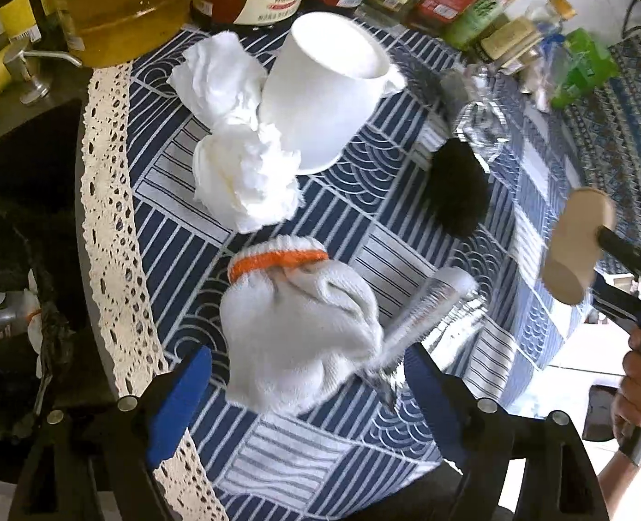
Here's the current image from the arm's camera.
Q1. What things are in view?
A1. In view are a white cup, crumpled white tissues, a white knit glove with an orange band, a dark fuzzy object, shiny silver packaging, bottles, and gripper jaws.

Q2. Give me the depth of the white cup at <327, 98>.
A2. 0.117 m

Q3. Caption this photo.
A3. Gripper over a cluttered, patterned tablecloth

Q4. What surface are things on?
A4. They are on a table covered with a navy and white patterned cloth with a lace edge.

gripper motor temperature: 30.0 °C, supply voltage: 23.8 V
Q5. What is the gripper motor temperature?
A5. The gripper motor temperature is 30.0 °C.

